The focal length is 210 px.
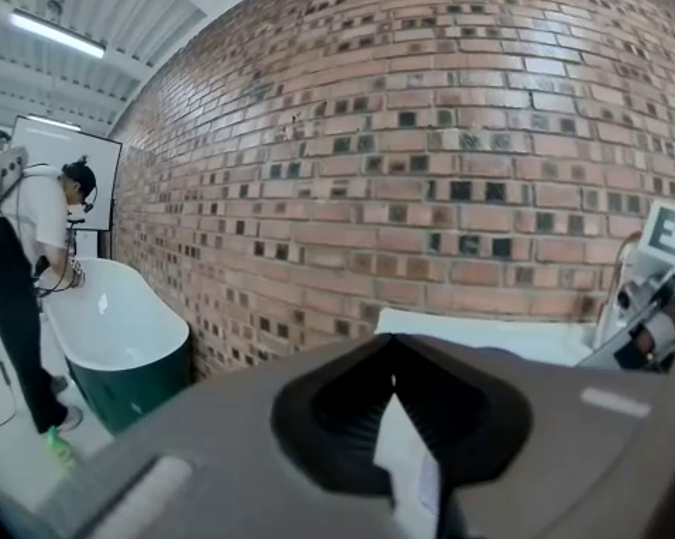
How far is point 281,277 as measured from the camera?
0.63 m

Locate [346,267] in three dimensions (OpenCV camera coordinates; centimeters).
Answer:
(2.2, -0.5, 53.1)

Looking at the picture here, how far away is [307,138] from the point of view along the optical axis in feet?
1.76

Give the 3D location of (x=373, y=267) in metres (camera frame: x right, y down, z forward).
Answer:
(0.084, -0.004, 0.499)

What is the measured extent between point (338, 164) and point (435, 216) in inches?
10.99

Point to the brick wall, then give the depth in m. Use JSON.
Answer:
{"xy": [459, 154], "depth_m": 0.367}

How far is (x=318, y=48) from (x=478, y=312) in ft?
2.99

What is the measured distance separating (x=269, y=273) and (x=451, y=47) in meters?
0.82

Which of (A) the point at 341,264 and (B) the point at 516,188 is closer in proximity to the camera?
(B) the point at 516,188

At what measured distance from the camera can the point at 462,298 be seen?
41.5 centimetres

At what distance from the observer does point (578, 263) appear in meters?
0.28

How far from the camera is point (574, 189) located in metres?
0.26

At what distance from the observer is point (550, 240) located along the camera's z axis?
307 millimetres

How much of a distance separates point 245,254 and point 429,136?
0.64m

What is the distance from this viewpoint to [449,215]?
0.40 metres

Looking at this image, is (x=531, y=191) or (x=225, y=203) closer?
(x=531, y=191)

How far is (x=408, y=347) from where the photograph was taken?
0.308ft

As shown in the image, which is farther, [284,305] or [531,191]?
[284,305]
